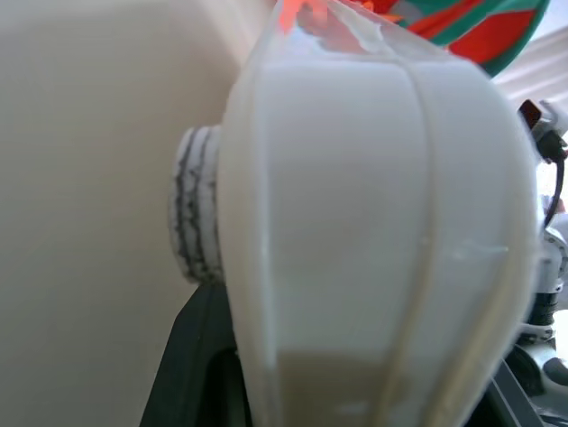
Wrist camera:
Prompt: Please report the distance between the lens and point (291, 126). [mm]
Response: Roughly 61 millimetres

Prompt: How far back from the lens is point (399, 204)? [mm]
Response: Roughly 60 millimetres

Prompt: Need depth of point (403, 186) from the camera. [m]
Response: Roughly 0.060 metres

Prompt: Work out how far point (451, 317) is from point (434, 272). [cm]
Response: Roughly 0.9 centimetres

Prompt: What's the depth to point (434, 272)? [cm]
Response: Roughly 6.1 centimetres

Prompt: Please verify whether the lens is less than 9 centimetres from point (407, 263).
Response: Yes

